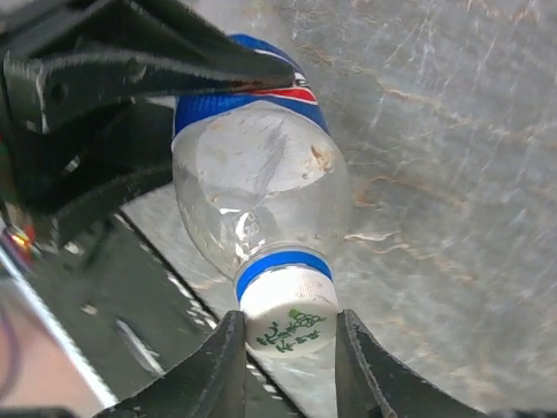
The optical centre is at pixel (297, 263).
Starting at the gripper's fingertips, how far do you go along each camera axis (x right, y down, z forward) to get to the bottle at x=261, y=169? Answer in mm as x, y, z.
-12, -50, 31
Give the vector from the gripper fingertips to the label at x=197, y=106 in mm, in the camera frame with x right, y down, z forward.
-40, -82, 57
